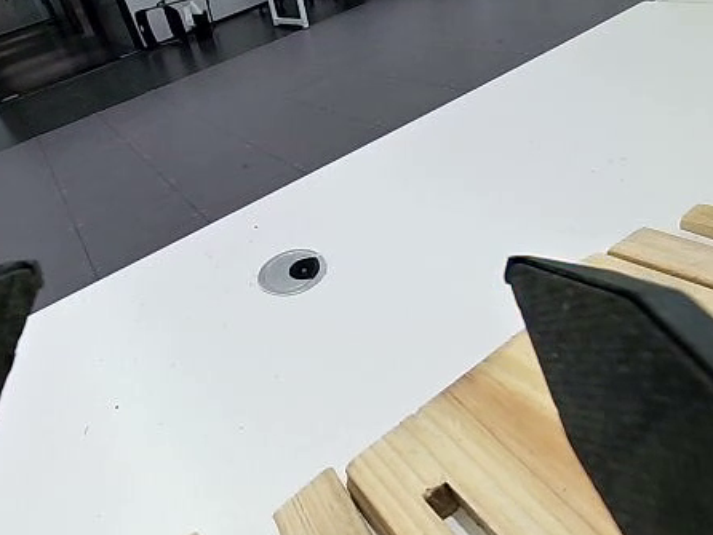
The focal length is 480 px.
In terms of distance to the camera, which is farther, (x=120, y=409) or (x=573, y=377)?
(x=120, y=409)

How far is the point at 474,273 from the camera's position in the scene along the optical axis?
1.268ft

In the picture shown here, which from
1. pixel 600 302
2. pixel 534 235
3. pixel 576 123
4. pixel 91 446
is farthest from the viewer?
pixel 576 123

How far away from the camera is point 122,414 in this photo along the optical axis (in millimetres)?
332

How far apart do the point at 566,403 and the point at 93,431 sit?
33.8cm

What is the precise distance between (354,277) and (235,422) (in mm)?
157

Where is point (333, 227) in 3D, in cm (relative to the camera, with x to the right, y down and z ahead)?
(-2.4, -4.0, 47.7)

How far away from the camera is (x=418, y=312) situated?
0.361 m

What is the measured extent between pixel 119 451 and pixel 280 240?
242 millimetres

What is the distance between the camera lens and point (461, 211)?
18.10 inches

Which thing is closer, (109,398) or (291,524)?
(291,524)

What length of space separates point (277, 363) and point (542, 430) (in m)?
0.179

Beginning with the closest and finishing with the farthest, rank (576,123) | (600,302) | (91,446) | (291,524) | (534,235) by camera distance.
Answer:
1. (600,302)
2. (291,524)
3. (91,446)
4. (534,235)
5. (576,123)

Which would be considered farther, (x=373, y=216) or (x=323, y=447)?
(x=373, y=216)

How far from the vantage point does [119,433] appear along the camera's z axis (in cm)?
31.9

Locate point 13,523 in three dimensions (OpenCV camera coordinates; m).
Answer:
(-0.207, 0.155, 0.276)

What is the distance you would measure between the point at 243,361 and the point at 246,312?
5.7cm

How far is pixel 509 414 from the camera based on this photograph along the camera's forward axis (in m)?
0.251

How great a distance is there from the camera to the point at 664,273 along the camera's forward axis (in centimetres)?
31.3

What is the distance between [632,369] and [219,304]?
0.381 metres

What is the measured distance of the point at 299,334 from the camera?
0.365 meters

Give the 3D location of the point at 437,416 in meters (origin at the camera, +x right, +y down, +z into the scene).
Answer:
(0.042, 0.078, 0.258)

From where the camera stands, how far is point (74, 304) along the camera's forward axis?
0.460 metres
